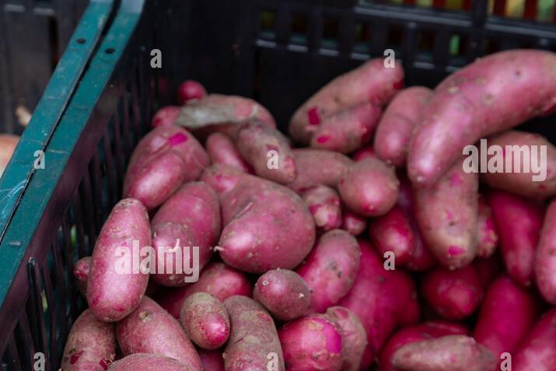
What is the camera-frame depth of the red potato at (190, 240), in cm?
59.6
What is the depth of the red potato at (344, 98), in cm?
70.4
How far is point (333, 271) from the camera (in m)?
0.624
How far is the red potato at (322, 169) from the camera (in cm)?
67.9
